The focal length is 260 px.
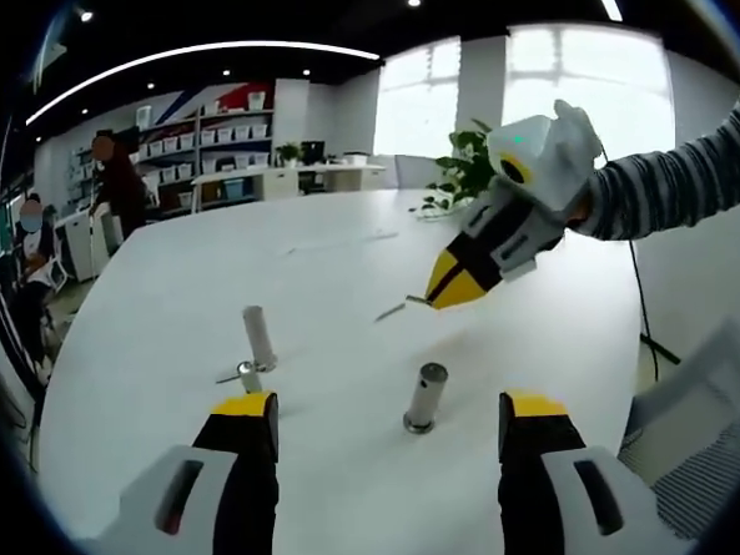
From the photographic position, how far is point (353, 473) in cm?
15.2

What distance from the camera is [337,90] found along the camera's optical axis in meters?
4.79

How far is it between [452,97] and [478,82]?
516 mm

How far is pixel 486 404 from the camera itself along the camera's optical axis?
20.8cm

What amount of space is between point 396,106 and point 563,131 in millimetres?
4327

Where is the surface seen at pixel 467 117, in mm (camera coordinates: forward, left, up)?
(2490, -1090, 1840)

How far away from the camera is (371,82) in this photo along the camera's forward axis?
3.88 meters

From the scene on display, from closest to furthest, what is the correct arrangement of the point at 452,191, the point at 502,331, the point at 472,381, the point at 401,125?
the point at 472,381 → the point at 502,331 → the point at 452,191 → the point at 401,125

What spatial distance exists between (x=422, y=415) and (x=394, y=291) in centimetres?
22.8

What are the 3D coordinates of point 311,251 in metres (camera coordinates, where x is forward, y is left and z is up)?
(0.520, 0.117, 0.052)

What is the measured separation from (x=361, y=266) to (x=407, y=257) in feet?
0.33

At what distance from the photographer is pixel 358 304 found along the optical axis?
35.4 centimetres

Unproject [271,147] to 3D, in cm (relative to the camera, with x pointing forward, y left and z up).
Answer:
(444.5, 193.1, 250.6)

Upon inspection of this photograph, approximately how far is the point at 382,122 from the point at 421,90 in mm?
999

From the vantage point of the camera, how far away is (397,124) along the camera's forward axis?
363.6cm

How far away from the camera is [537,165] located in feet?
0.43

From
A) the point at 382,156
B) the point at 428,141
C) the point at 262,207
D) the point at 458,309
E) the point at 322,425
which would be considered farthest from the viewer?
the point at 382,156

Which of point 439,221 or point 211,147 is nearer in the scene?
point 439,221

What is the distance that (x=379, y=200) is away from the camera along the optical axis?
104.2 cm

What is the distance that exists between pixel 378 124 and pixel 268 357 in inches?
182.09

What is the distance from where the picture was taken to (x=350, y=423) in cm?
19.3

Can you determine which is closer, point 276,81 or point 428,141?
point 428,141
